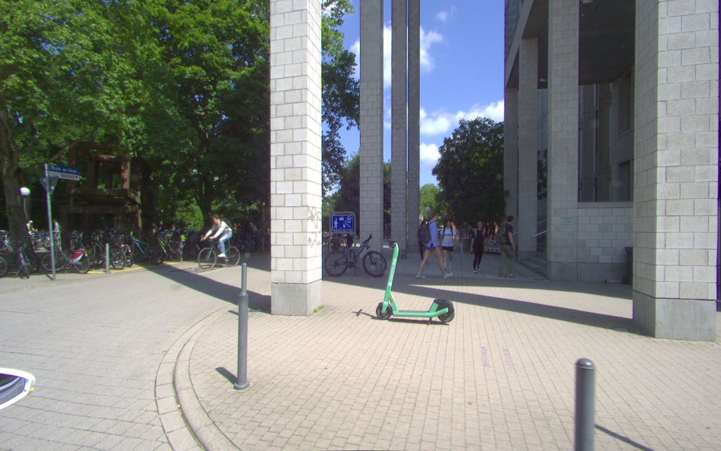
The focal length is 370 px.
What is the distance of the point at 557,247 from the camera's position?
9975mm

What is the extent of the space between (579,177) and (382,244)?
570 centimetres

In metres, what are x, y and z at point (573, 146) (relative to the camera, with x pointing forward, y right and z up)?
(9.85, 5.67, 2.21)

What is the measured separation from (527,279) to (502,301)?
169 inches

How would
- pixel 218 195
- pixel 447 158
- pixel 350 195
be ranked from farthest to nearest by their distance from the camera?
pixel 350 195
pixel 447 158
pixel 218 195

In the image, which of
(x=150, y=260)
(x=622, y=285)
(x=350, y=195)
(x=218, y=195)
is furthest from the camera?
(x=350, y=195)

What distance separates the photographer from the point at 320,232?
6.36m

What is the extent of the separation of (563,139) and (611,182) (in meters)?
14.9

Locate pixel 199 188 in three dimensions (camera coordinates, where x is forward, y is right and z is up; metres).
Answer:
(17.46, -7.63, 1.98)

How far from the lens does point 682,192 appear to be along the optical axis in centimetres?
458

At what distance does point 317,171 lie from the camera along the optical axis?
619cm

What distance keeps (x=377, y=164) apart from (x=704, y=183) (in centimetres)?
777

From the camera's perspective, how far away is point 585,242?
386 inches

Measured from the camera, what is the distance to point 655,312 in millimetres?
4728

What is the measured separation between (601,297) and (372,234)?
5.92 m

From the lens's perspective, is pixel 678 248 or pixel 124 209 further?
pixel 124 209

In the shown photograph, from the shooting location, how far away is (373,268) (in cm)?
1129

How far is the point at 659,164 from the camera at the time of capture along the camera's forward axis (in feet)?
15.4

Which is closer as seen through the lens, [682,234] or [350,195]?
[682,234]

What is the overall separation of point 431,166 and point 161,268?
18502 mm

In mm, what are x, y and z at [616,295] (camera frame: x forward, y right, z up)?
(7717, 5342, -1274)

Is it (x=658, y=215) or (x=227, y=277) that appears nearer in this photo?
(x=658, y=215)

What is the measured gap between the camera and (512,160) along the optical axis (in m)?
20.3
